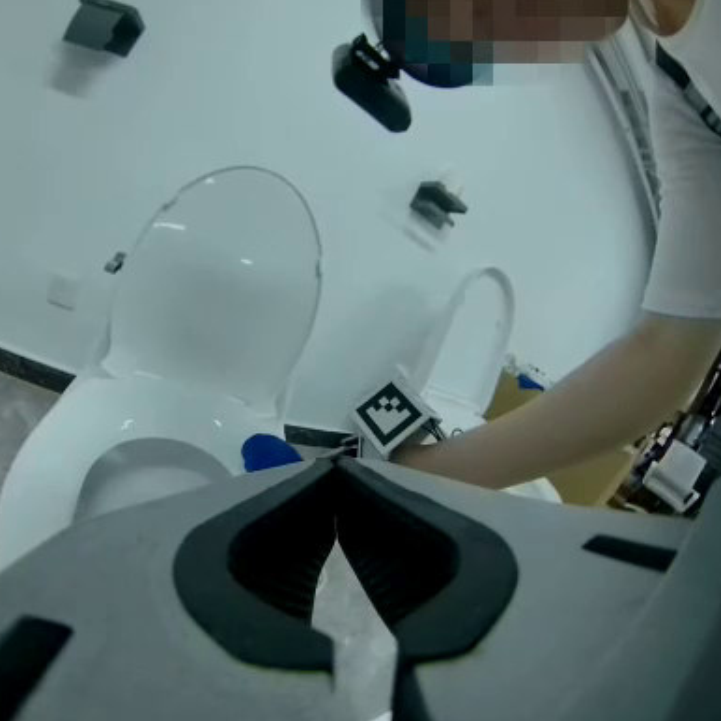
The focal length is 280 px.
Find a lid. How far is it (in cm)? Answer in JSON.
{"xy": [217, 284], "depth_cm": 47.1}
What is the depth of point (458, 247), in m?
1.028
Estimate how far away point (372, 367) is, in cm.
110.3
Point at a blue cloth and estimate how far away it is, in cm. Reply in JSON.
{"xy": [264, 451], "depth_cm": 35.7}
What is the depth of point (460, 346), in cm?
93.0
